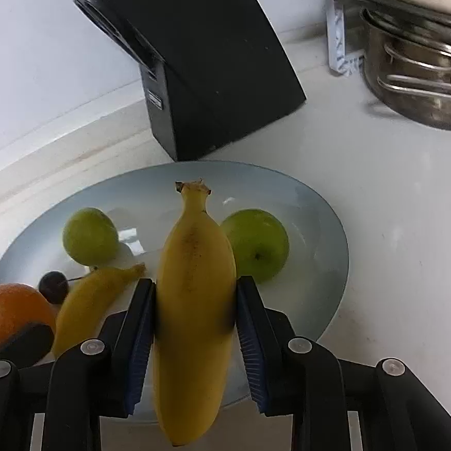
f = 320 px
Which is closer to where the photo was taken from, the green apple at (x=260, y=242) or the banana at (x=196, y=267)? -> The banana.
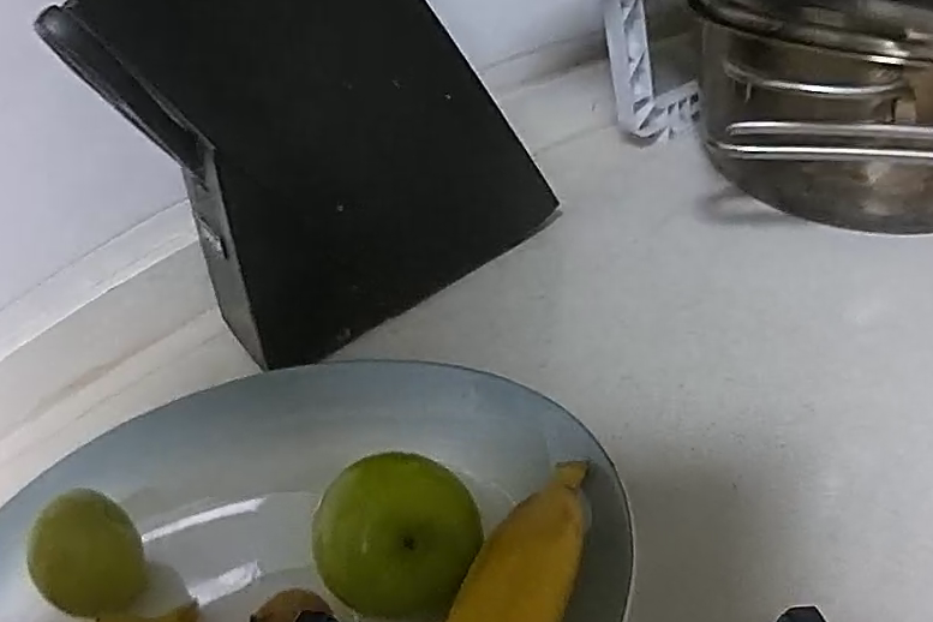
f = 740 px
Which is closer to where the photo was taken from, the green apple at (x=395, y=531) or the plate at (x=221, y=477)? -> The green apple.
